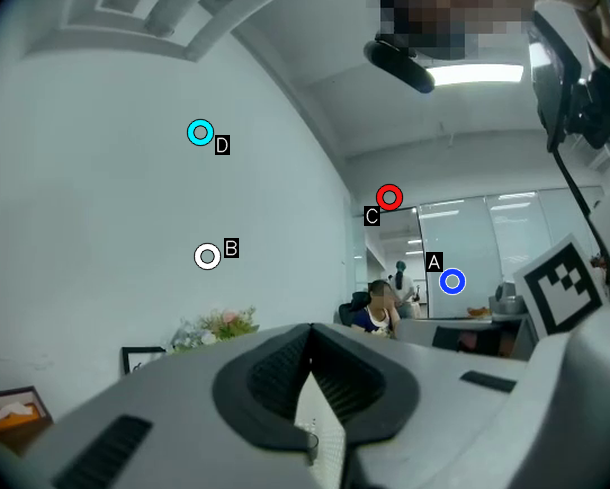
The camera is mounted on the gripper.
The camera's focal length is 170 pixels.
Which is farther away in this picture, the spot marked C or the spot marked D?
spot marked C
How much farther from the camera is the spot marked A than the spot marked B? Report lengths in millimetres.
1235
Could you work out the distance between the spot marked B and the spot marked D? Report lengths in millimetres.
417
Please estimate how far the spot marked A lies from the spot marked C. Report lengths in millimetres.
1405
